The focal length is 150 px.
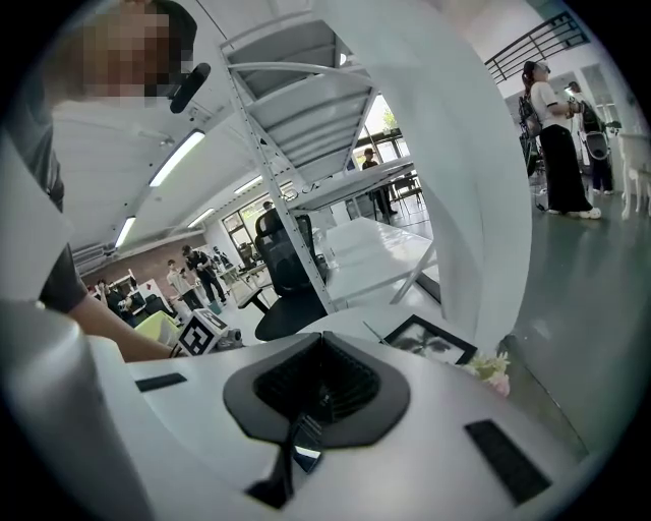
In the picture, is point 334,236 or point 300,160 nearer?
point 300,160

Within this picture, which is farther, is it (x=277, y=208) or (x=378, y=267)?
(x=378, y=267)

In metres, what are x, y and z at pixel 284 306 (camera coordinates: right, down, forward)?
(-0.328, 0.375, 1.146)

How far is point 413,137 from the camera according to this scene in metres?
0.33

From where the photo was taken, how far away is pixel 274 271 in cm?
125.0

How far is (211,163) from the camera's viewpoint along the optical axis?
2.35 m

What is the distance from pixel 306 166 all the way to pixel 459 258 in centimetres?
143.8

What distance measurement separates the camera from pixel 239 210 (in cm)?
407.8

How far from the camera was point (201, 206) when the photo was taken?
3734 millimetres

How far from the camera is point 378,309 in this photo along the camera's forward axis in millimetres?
383

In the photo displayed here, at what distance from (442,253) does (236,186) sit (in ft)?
16.45

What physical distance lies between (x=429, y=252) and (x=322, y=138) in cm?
101.3

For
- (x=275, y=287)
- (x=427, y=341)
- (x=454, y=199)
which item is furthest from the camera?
(x=275, y=287)

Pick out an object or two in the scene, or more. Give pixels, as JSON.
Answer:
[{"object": "flowers", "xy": [496, 371]}]

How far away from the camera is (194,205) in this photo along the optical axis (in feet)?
11.36

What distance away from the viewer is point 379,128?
12.704 ft

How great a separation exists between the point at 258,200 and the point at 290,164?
3465 mm

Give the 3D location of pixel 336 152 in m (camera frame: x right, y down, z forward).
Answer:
(0.091, -0.997, 1.265)
